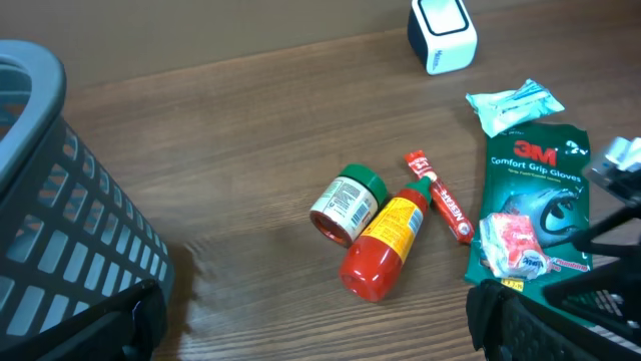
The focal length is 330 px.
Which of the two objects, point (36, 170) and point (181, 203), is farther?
point (181, 203)

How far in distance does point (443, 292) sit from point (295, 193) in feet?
0.75

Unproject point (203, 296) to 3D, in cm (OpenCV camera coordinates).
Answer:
(-14.3, 14.0, 39.3)

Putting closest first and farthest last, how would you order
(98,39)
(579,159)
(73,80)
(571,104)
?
1. (579,159)
2. (571,104)
3. (98,39)
4. (73,80)

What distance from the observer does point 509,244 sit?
35.6cm

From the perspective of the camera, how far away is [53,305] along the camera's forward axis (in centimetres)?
21.0

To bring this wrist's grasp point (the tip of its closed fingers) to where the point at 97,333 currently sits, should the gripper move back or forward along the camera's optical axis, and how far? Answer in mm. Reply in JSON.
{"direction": "back", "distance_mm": 28}

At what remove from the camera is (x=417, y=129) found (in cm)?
51.0

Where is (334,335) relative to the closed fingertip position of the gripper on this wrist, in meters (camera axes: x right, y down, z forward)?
(0.015, 0.138, 0.266)

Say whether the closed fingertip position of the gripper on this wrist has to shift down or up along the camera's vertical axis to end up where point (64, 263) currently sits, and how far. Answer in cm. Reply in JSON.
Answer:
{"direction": "down", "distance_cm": 2.2}

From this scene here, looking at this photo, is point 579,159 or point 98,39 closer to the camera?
point 579,159

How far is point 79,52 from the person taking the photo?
56.4cm

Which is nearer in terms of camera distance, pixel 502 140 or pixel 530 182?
pixel 530 182

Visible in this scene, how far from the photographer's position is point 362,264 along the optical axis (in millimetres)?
341

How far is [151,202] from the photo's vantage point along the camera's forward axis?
47.1 cm

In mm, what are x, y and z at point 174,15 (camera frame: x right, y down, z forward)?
(-249, -282, 547)

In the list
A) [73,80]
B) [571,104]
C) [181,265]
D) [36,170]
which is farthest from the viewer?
[73,80]

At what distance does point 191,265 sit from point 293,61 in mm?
407

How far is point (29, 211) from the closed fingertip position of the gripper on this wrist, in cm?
19.1

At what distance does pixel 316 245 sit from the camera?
0.42 metres

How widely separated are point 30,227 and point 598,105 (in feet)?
2.34

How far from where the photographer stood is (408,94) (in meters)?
0.55

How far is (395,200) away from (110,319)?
354 millimetres

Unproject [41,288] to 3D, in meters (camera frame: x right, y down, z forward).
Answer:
(-0.173, 0.066, 0.199)

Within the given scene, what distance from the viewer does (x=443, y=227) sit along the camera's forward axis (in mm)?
421

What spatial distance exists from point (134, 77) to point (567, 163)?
0.74m

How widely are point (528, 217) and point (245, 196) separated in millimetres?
374
